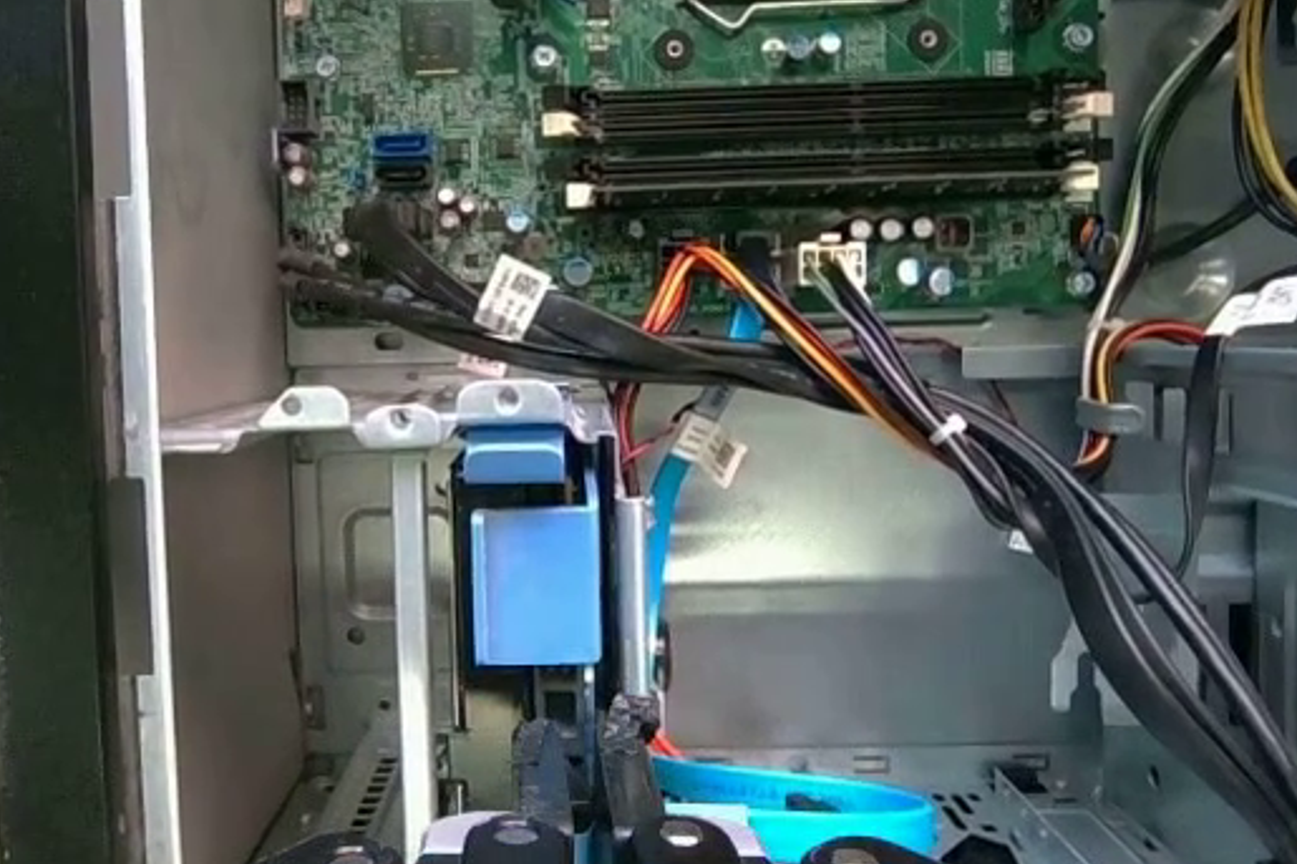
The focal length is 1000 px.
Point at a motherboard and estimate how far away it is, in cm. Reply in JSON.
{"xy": [615, 11], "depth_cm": 29.9}
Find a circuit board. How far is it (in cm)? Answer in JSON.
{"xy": [394, 36], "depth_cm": 30.2}
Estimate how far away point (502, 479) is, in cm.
16.4
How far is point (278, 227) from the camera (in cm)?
30.4
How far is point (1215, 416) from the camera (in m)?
0.231
